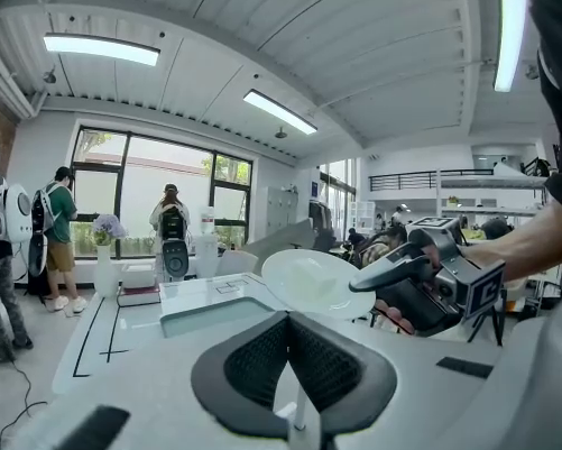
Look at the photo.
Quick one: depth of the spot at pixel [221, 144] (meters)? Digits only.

3.13

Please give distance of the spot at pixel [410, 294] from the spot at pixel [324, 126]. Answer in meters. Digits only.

3.28

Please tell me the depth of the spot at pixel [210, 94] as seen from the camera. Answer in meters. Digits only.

2.04

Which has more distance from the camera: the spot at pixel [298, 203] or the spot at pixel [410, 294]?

spot at pixel [298, 203]

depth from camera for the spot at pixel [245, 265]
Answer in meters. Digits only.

1.22

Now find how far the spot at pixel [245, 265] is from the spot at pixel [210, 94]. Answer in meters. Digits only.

2.46

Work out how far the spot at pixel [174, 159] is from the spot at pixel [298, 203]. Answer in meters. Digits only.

3.08

